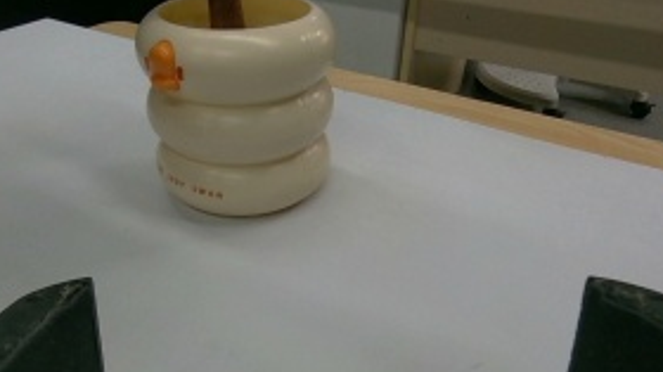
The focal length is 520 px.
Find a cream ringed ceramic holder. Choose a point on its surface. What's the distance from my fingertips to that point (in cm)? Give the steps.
Where the fingertips would meet: pixel (331, 295), depth ≈ 11.2 cm
Cream ringed ceramic holder: pixel (240, 93), depth ≈ 24.0 cm
Ahead = object depth − fingertip depth = 24.0 − 11.2 = 12.8 cm
Right of the fingertips ≈ -3.2 cm
Down from the fingertips ≈ -8.7 cm
Distance = √(ahead² + right² + down²) = √(12.8² + (-3.2)² + (-8.7)²) = 15.8 cm
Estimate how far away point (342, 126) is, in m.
0.38
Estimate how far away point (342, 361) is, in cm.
21.3
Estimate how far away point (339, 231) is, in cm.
28.2
